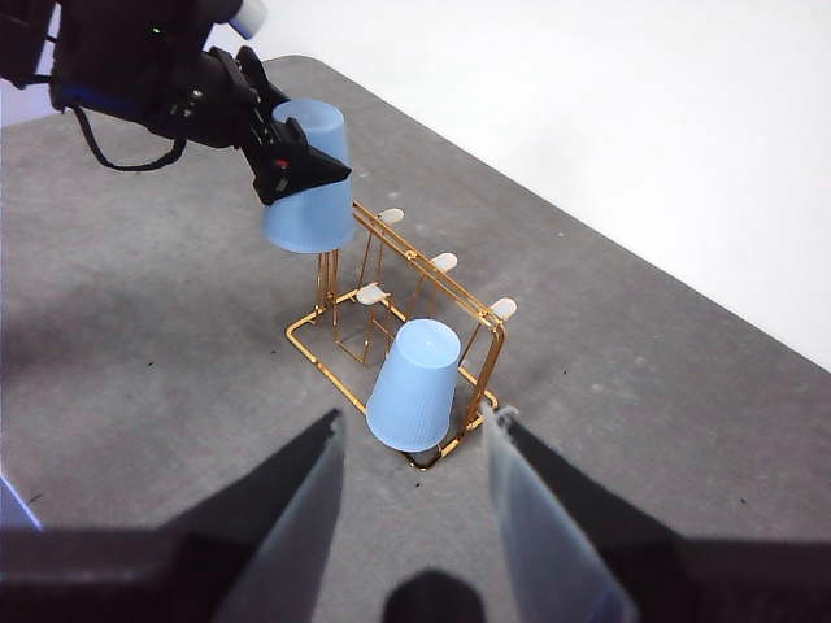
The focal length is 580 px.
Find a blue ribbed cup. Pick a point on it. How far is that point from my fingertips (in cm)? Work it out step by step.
Where the fingertips would meet: pixel (430, 450), depth ~ 12.3 cm
Blue ribbed cup: pixel (410, 401), depth ~ 50.0 cm
Forward = object depth - fingertip depth = 50.0 - 12.3 = 37.7 cm
Right of the fingertips ~ -1.4 cm
Down from the fingertips ~ 4.9 cm
Total distance = sqrt(forward**2 + right**2 + down**2) = sqrt(37.7**2 + (-1.4)**2 + 4.9**2) = 38.0 cm
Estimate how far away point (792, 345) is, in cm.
80.6
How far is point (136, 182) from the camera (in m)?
0.779
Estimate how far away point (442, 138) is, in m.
1.011
